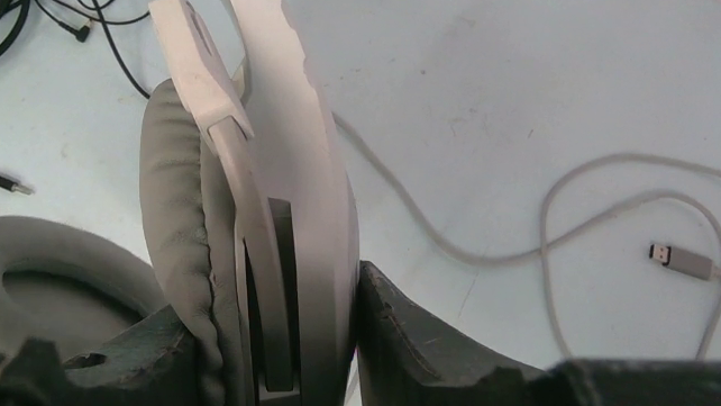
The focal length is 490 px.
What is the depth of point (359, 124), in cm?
40.4
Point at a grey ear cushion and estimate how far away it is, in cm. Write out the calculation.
Pixel: (183, 185)
Endpoints: (161, 285), (233, 278)
Size in pixels = sqrt((233 - 161)^2 + (285 - 278)^2) = 72 px
True size: about 1.5 cm
Depth = focal length * true size / size in pixels = 490 * 1.5 / 72 = 10.2 cm
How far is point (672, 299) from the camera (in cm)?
37.4
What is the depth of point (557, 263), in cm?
37.8
